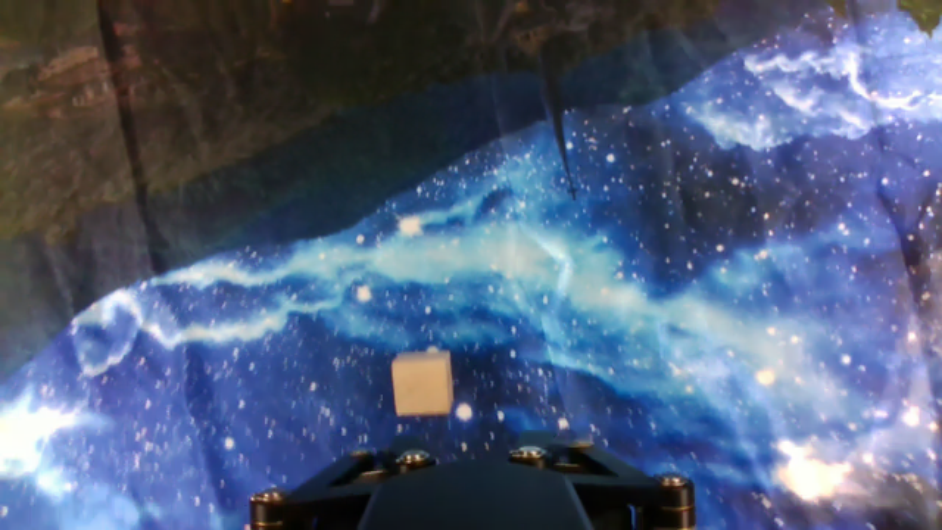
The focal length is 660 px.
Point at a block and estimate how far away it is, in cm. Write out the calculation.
Location: (423, 389)
Edges: (420, 352), (424, 415)
Size in pixels = sqrt((424 - 420)**2 + (415 - 352)**2) = 63 px
Physical size ~ 3.6 cm
Distance from the camera = focal length * physical size / size in pixels = 660 * 3.6 / 63 = 37.7 cm
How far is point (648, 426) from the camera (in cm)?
38.7
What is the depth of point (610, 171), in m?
0.379
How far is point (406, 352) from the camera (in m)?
0.389
